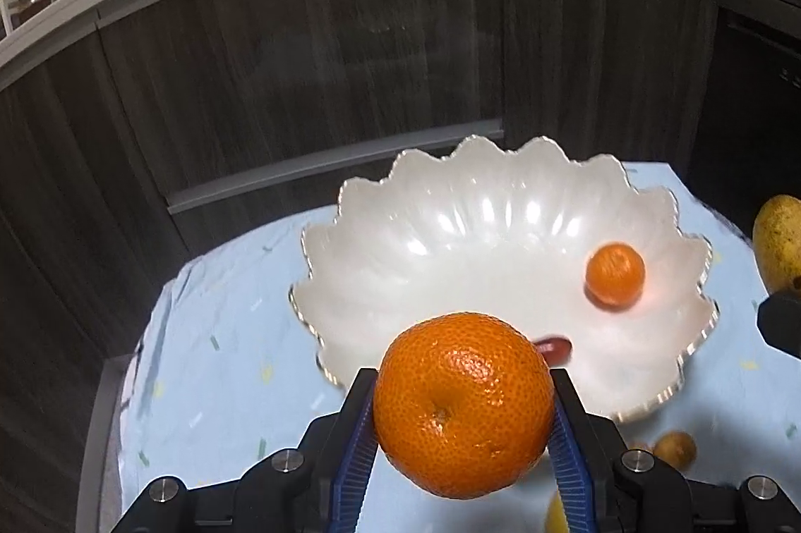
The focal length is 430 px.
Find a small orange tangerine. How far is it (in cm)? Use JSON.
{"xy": [613, 275], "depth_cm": 29.2}
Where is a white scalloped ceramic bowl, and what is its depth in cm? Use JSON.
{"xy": [488, 230], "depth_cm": 37.7}
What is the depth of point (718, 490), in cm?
6.8
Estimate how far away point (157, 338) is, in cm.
29.6
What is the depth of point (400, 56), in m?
0.561
